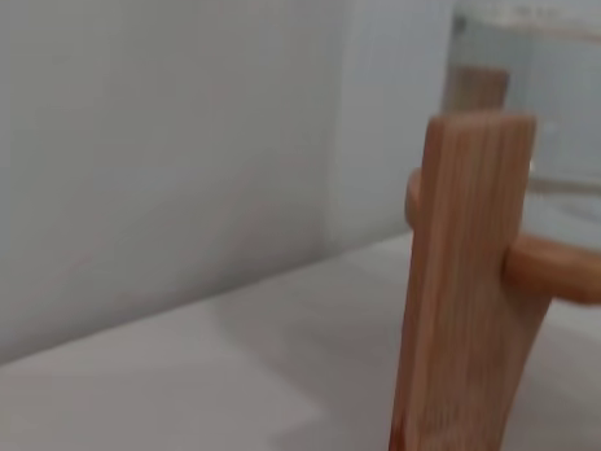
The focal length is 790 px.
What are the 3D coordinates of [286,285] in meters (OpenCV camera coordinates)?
(-0.008, 0.034, 0.444)

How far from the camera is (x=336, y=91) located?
1.499ft

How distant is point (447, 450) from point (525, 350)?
0.040m

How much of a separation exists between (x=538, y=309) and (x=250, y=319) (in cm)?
18.6

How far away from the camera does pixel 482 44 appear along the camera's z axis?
25.0 cm

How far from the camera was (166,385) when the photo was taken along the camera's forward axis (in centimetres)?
33.8

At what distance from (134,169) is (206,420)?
12.4 centimetres

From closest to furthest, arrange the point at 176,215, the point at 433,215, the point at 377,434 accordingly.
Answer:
the point at 433,215
the point at 377,434
the point at 176,215

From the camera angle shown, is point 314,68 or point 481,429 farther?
point 314,68

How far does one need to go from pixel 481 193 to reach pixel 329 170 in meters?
0.264

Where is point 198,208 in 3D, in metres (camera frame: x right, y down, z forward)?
(-0.052, -0.009, 0.409)

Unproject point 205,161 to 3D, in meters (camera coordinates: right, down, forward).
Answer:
(-0.048, -0.033, 0.402)

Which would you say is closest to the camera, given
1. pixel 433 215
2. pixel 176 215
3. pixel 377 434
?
pixel 433 215

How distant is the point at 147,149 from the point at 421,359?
7.76 inches

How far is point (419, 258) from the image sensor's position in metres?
0.219

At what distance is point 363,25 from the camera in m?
0.456

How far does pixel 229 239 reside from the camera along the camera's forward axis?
434mm

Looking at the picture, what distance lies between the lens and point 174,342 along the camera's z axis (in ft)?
1.224

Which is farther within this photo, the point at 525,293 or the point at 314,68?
the point at 314,68

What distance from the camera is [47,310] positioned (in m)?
0.364

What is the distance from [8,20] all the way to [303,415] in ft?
0.630

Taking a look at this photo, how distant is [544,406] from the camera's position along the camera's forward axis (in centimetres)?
34.6
